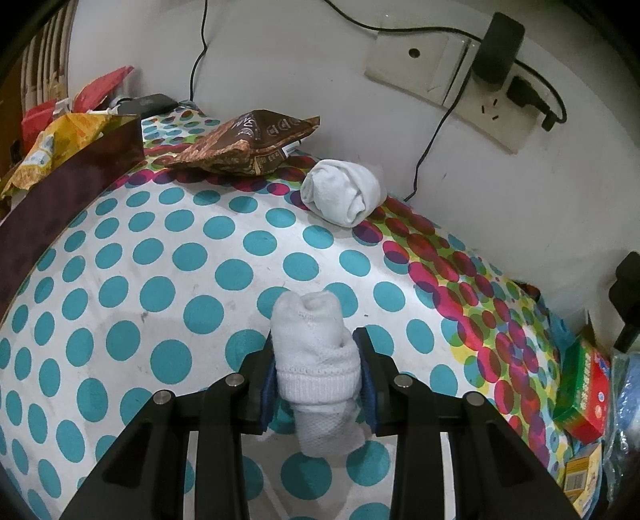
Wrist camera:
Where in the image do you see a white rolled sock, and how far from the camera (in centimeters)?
[312, 360], 8.0cm
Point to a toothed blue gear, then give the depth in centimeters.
Not in frame.
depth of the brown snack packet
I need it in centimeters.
16.0
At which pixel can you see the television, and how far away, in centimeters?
Television not visible.
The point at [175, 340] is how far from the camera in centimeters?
11.2
